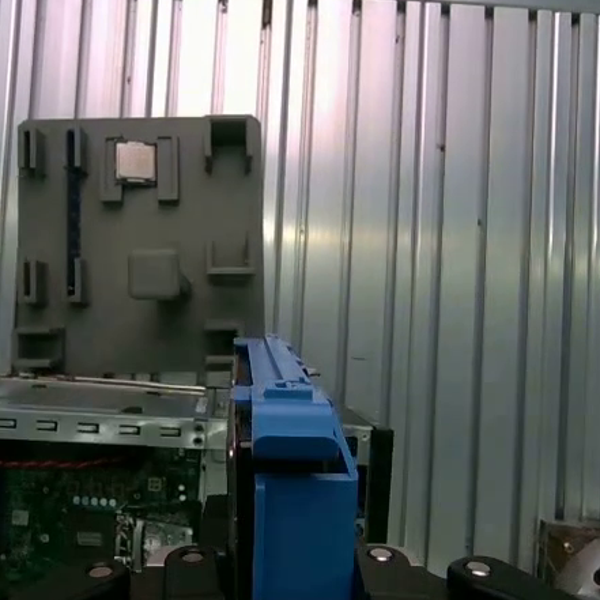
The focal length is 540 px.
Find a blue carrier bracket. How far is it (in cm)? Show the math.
Pixel: (304, 461)
Opposite edges: (255, 474), (355, 465)
Span in pixels = √((355 − 255)² + (474 − 465)²) = 100 px
Actual span ≈ 2.2 cm
Distance from the camera = focal length × actual span ÷ span in pixels = 540 × 2.2 ÷ 100 = 11.9 cm
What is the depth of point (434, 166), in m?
0.48
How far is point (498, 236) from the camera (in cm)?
47.8
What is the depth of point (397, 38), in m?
0.48
